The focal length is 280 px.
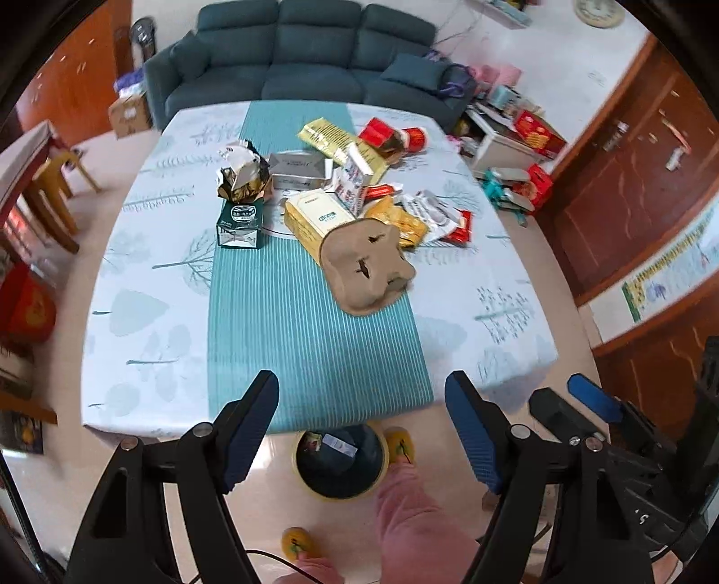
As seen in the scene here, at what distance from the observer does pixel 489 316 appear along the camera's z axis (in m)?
0.345

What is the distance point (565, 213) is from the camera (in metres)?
1.616

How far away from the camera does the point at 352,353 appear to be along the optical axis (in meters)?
0.282

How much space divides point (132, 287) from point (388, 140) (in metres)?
0.440

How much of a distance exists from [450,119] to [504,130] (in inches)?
14.90

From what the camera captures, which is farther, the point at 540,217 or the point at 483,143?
the point at 540,217

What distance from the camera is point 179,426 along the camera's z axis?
0.207 metres

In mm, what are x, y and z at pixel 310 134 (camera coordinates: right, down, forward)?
(-77, -271, 378)

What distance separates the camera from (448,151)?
20.92 inches

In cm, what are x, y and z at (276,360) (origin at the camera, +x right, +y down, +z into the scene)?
(-8.1, 5.5, 26.2)

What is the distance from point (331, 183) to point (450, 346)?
28.4cm

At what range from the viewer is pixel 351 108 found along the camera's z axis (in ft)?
1.757

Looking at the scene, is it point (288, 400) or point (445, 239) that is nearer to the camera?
point (288, 400)

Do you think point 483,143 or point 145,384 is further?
point 483,143

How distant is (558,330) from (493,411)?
1.649 m

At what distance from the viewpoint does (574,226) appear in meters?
1.558

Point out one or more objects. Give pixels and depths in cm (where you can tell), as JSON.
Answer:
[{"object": "yellow box", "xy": [317, 220], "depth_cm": 29.7}, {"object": "table", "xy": [148, 314], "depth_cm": 24.4}, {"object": "brown pulp tray", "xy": [366, 269], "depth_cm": 26.6}, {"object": "dark bin", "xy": [339, 462], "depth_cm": 79.9}, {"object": "wooden chair", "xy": [49, 189]}, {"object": "dark blue sofa", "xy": [287, 54]}]

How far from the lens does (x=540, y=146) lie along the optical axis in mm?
1337
